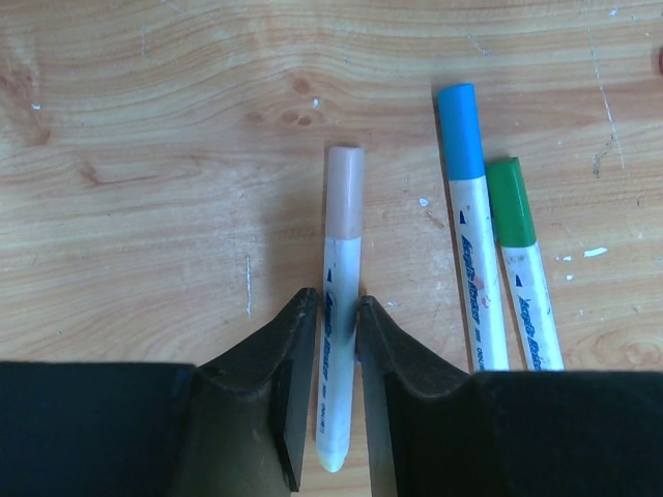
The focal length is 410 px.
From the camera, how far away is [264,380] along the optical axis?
0.224ft

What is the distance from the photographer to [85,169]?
138 millimetres

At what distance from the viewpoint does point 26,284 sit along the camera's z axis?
146 millimetres

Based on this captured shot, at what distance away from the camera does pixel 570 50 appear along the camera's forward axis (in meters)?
0.137

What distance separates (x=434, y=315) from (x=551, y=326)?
1.70 inches

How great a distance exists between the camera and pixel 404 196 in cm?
14.6

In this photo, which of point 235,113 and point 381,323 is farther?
point 235,113

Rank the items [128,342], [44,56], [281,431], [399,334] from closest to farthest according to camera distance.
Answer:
[281,431] → [399,334] → [44,56] → [128,342]

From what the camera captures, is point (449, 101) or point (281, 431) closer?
point (281, 431)

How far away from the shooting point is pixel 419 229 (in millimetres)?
149

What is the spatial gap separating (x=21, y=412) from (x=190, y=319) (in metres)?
0.125

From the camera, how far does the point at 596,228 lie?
0.498 feet

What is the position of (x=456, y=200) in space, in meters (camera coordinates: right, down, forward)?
(0.041, -0.018, 0.141)

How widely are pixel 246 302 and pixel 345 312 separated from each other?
0.124 ft

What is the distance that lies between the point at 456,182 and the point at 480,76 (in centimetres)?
3.8

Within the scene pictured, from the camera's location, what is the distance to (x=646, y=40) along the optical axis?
0.453 feet

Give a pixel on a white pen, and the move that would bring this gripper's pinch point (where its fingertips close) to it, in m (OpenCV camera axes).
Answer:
(337, 273), offset (0.000, -0.011, -0.009)

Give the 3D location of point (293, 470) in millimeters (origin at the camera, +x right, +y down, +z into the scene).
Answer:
(-10, 51, 94)
